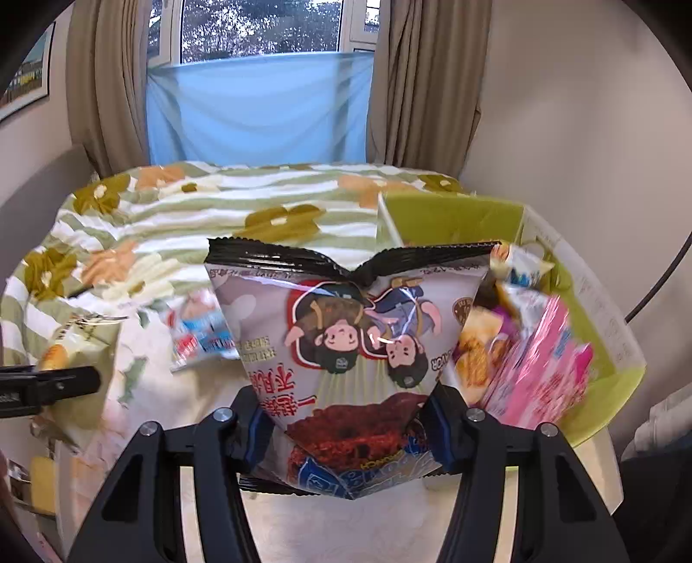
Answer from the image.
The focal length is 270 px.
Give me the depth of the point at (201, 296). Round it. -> Along the camera's viewing axis, the point at (201, 296) is 25 centimetres out.
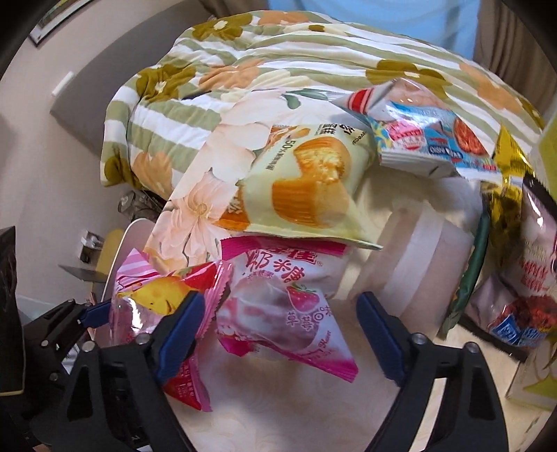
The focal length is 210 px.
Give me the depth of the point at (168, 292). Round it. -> Along the camera's viewing axis, the point at (168, 292) is 11 centimetres out.
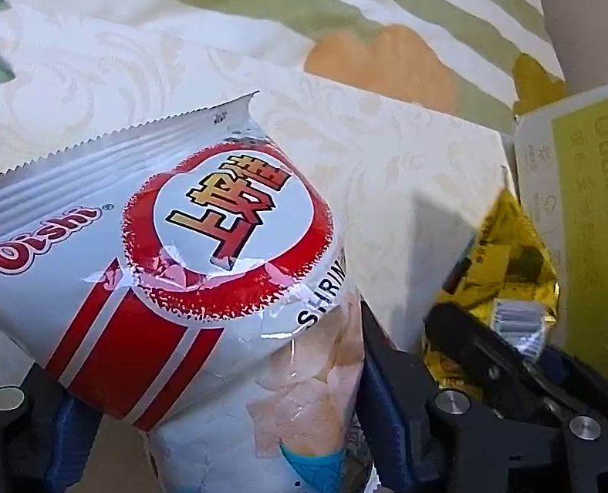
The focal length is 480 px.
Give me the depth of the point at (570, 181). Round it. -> Along the camera's viewing axis, the point at (570, 181) is 27 centimetres out.
